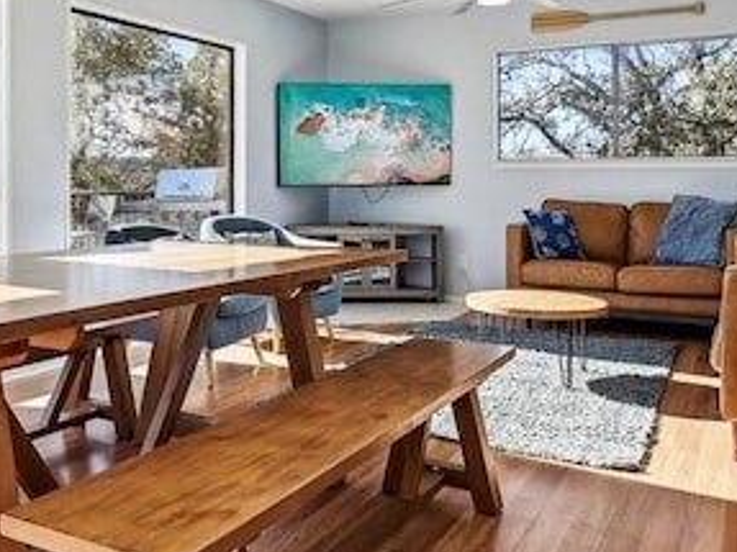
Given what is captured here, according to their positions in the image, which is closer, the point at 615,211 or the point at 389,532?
the point at 389,532

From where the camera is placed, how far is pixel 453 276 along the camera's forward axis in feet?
23.3

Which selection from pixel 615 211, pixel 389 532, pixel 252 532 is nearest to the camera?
pixel 252 532

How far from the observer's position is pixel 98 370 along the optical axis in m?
4.41

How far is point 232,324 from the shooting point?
12.3 ft

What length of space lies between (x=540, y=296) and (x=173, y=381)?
2475 millimetres

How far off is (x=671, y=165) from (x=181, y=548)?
5.76m

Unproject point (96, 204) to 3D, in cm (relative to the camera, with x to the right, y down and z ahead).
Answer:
(-167, -44, 488)

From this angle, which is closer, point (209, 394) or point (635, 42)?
point (209, 394)

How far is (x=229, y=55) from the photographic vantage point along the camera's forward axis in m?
6.12

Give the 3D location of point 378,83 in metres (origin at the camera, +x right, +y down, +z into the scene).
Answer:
(0.07, -1.65, 6.96)

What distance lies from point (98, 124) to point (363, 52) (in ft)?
9.66

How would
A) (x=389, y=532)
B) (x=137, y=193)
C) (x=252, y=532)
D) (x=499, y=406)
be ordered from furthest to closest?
(x=137, y=193), (x=499, y=406), (x=389, y=532), (x=252, y=532)

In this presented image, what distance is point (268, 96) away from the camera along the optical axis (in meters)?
6.45

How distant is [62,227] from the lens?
14.6 ft

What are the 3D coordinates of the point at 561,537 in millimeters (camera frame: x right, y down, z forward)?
(540, 746, 2614)

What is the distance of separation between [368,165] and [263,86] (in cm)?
110

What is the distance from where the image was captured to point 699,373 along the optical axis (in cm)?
479

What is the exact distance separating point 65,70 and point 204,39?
1539 millimetres

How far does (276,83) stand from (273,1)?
65 cm

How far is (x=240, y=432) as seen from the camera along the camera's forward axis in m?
1.96

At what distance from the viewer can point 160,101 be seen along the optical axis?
5.44 meters
